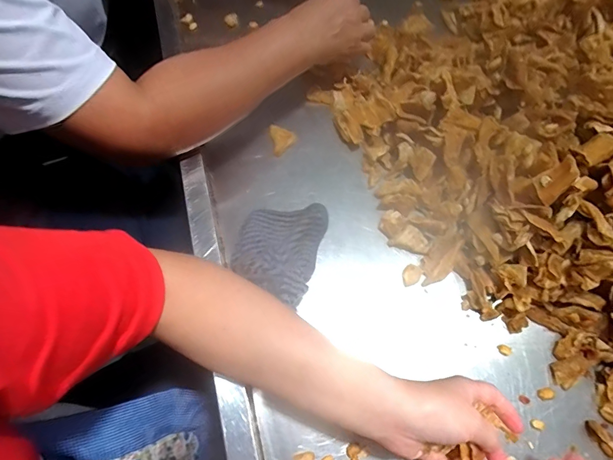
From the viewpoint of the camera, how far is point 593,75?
39.1cm

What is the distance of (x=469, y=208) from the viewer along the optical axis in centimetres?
43.3

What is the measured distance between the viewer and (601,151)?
0.37 m

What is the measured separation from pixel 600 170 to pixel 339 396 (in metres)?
0.34

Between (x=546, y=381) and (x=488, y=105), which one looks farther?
(x=488, y=105)

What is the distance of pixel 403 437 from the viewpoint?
283 millimetres

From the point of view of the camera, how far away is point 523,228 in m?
0.38

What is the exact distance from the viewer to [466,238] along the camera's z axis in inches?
16.86

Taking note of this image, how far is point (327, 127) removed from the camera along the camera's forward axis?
0.50m

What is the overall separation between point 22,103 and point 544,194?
47.2cm

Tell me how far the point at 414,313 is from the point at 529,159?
7.82 inches

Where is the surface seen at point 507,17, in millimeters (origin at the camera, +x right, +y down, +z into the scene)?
(293, -309, 551)

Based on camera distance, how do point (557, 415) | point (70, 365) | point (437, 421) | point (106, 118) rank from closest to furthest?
1. point (70, 365)
2. point (437, 421)
3. point (106, 118)
4. point (557, 415)

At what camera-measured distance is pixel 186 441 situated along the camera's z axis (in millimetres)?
482

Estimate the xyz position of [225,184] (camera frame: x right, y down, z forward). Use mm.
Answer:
(-100, -56, 467)

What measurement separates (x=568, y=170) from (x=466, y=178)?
105 millimetres

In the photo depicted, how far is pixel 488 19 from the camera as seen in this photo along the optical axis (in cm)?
55.2

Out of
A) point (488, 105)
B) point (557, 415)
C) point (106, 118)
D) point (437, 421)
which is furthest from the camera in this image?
point (488, 105)

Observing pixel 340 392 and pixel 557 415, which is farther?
pixel 557 415

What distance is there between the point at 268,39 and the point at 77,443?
0.47 m

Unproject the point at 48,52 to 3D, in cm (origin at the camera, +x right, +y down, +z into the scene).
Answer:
(-20.1, -13.8, 29.4)

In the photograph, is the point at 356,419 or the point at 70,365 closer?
the point at 70,365

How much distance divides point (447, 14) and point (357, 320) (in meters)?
0.50
